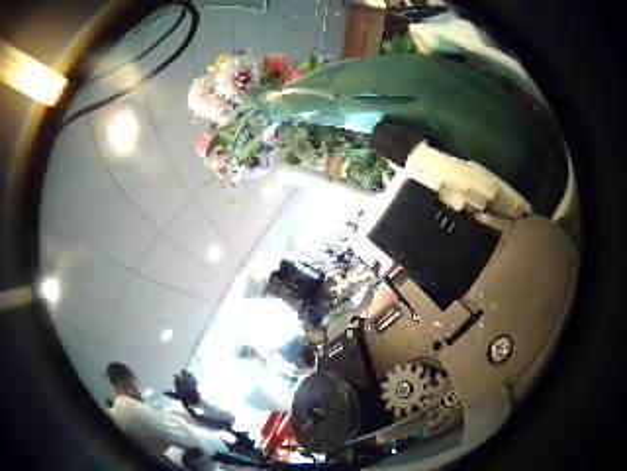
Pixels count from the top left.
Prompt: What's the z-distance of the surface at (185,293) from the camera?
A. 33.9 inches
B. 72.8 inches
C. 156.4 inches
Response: B.

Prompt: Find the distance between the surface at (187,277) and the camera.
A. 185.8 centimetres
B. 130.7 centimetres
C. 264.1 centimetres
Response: A.

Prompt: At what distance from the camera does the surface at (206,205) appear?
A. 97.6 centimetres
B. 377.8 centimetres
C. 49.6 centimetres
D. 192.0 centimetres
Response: D.

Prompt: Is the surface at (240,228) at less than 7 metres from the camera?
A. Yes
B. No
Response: A.

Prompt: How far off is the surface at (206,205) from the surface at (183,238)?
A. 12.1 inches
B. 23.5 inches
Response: B.

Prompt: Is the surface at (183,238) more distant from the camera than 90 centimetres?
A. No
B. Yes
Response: B.

